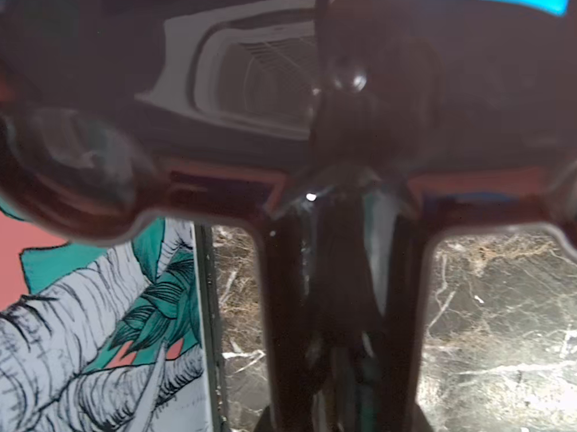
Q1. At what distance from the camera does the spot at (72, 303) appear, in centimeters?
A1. about 37.9 centimeters

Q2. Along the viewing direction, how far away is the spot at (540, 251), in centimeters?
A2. about 32.8 centimeters

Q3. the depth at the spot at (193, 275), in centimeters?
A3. about 52.9 centimeters

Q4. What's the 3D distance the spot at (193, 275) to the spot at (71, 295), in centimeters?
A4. about 16.7 centimeters

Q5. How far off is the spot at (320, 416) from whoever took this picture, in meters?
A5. about 0.071 meters

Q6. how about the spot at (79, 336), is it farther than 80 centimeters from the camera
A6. no

